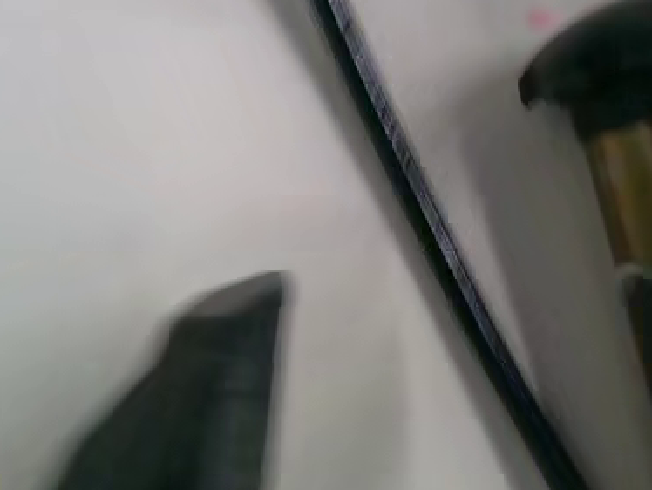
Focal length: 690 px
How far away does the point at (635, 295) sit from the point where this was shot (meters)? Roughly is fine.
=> It's roughly 0.10 meters from the lens.
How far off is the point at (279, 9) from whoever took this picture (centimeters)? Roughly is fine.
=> The depth is 14 centimeters.
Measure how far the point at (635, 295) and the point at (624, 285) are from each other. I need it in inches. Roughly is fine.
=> Somewhere around 1 inch.
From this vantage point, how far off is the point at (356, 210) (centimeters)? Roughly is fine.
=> 14 centimeters.
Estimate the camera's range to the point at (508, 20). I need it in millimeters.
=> It's 136 millimeters away.
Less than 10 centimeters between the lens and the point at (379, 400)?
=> Nope
